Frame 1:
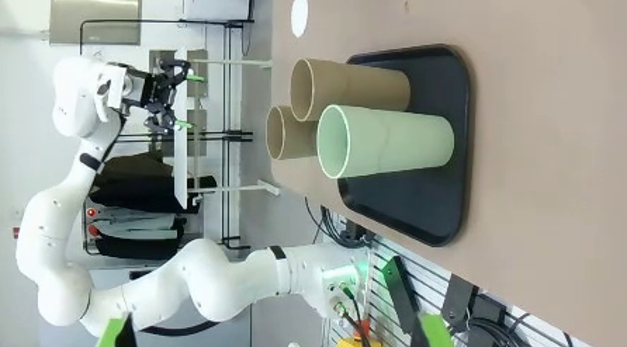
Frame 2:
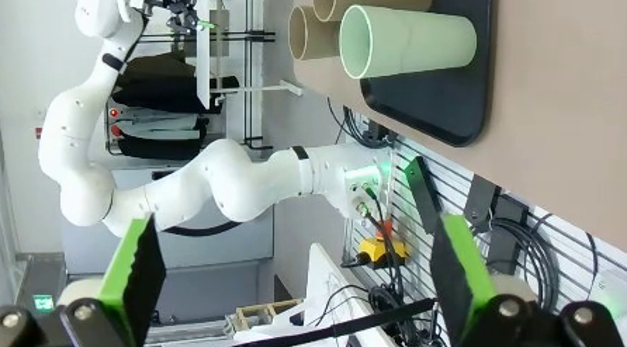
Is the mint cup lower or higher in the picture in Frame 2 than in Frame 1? higher
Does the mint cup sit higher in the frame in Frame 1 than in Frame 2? no
